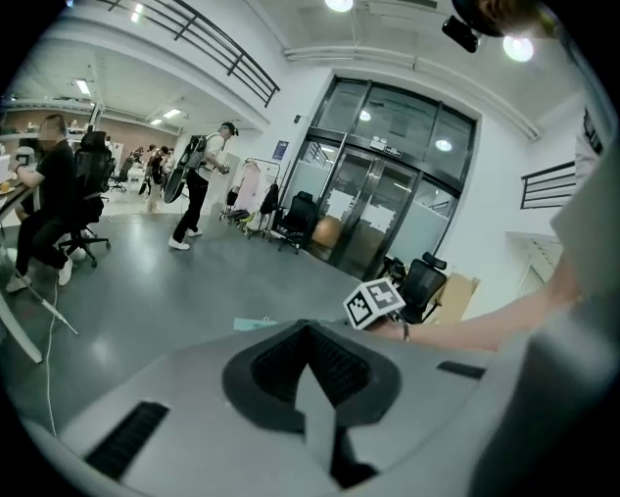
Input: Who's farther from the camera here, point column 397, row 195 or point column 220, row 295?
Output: point column 397, row 195
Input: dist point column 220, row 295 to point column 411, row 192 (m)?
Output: 3.35
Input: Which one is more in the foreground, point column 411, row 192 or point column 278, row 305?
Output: point column 278, row 305
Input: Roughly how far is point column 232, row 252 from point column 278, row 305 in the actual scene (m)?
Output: 1.13
